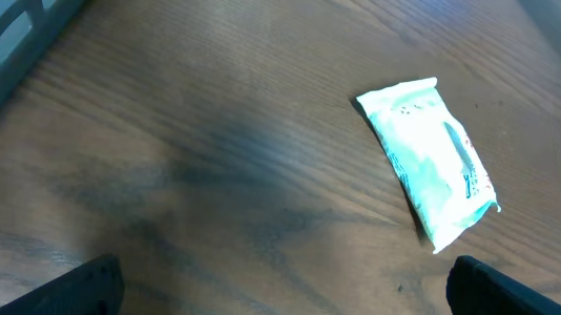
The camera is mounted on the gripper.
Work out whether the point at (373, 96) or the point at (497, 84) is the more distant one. the point at (497, 84)
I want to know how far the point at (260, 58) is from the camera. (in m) 0.245 m
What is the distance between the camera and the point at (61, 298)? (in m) 0.073 m
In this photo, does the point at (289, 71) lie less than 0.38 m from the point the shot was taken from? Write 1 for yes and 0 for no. 1
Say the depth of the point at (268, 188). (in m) 0.214 m
